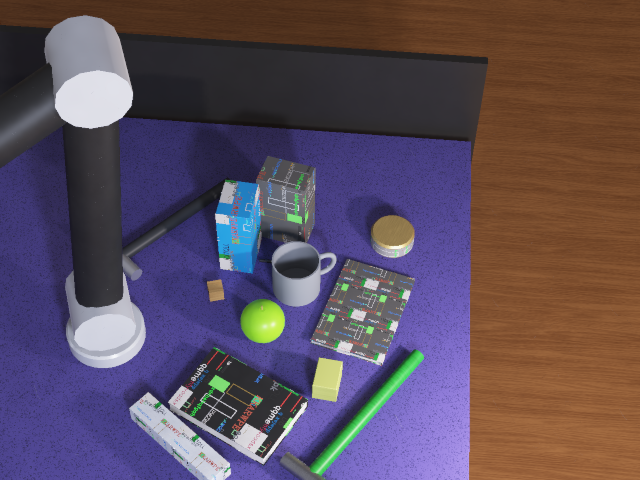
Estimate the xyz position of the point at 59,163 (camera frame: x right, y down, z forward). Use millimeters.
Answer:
(-537, -158, 2363)

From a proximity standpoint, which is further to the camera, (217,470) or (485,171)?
(485,171)

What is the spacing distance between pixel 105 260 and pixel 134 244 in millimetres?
334

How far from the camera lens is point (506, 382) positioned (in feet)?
9.272

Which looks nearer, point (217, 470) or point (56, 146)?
point (217, 470)

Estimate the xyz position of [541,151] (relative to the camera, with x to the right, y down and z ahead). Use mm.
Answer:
(640, -256, 3314)

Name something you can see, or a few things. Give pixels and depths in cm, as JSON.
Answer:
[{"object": "block", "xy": [215, 290], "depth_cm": 213.2}]

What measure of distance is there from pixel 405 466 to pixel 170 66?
0.955 metres

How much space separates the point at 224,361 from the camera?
2.036m

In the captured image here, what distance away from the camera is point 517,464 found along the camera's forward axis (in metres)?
2.687

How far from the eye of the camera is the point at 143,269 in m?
2.194

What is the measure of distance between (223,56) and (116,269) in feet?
1.968

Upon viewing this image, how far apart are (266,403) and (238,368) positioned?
8.8cm

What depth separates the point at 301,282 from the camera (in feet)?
6.847

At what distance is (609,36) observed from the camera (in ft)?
11.901

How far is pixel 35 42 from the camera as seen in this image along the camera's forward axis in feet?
7.631

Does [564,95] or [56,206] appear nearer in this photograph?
[56,206]

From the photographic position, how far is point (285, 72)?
233.1cm
